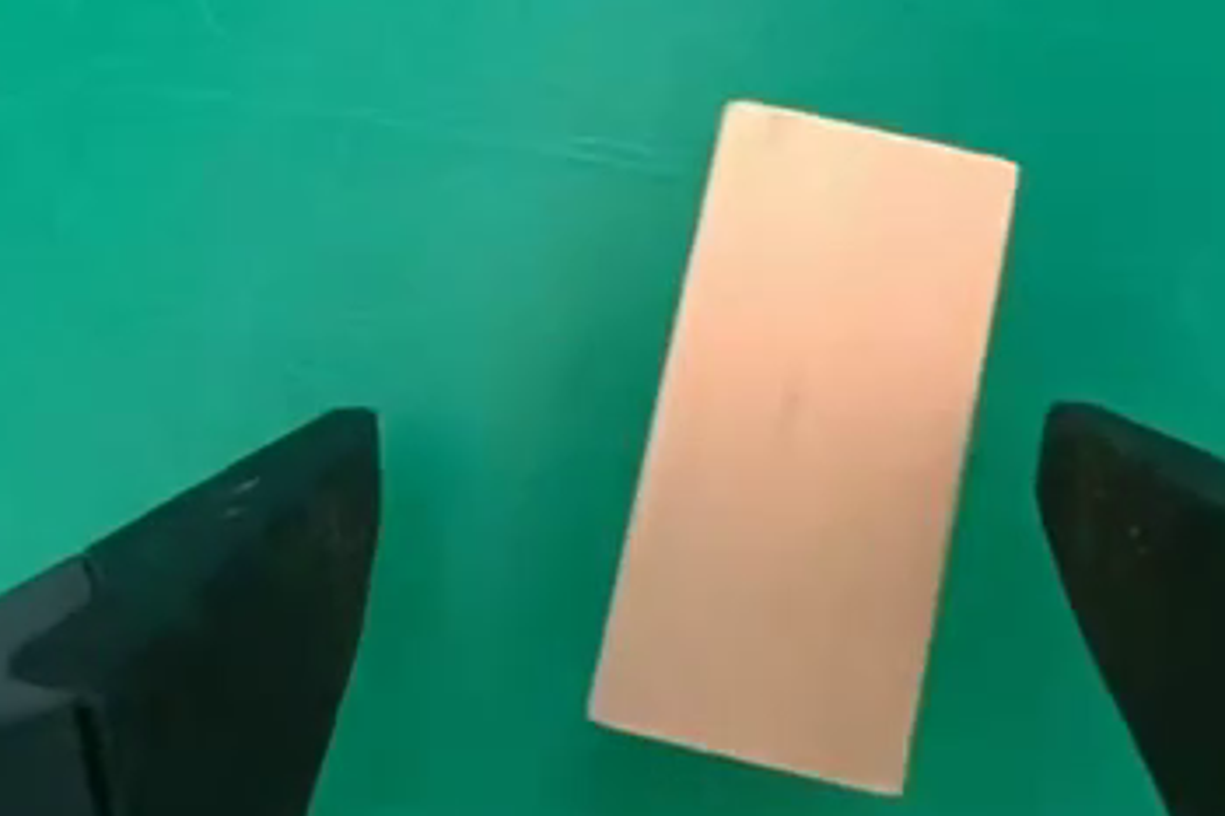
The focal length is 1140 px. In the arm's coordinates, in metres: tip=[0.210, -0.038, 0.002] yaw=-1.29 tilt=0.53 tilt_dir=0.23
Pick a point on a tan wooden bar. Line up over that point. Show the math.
Tan wooden bar: pixel (810, 446)
Going straight down, the gripper lands at: (709, 467)
Gap right in the picture ≈ 0.008 m
Gap up in the picture ≈ 0.002 m
Picture right, in the arm's axes = (cos(yaw), sin(yaw)) = (cos(-1.29), sin(-1.29)) = (0.277, -0.961)
Picture up, in the arm's axes = (-sin(yaw), cos(yaw)) = (0.961, 0.277)
Move = gap right · picture right + gap up · picture up = 0.008 · (0.277, -0.961) + 0.002 · (0.961, 0.277) = (0.004, -0.007) m
Target = tip + move = (0.210, -0.038) + (0.004, -0.007) = (0.214, -0.045) m
Length of the move = √(0.004² + (-0.007)²) = 0.008 m
Lined up before the move (within 0.02 m)? 0.008 < 0.02, so yes
